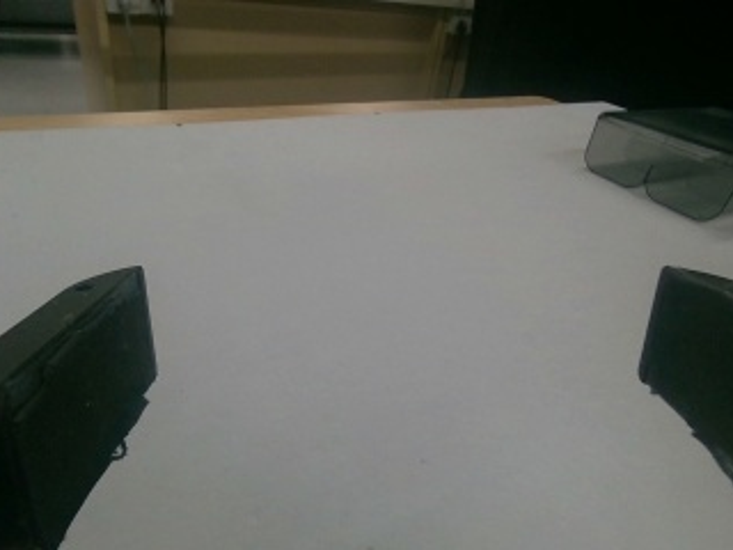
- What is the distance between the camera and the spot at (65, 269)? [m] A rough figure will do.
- Around 0.22 m.
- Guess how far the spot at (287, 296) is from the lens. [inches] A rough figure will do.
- About 9 in from the camera.
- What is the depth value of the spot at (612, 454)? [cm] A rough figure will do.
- About 18 cm from the camera.
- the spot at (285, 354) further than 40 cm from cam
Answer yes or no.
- No
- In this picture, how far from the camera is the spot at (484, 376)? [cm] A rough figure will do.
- The camera is 21 cm from the spot at (484, 376).
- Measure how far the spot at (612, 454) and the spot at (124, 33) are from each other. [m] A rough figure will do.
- It comes to 1.50 m.
